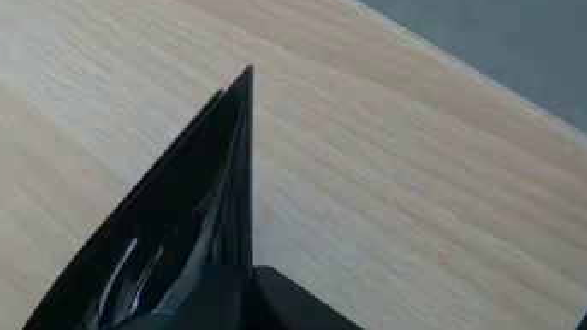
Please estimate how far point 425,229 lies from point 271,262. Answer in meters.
0.039 metres
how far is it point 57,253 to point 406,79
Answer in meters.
0.108 metres
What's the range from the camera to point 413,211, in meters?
0.149 metres
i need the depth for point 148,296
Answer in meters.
0.109 metres
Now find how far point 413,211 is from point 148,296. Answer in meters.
0.073 metres
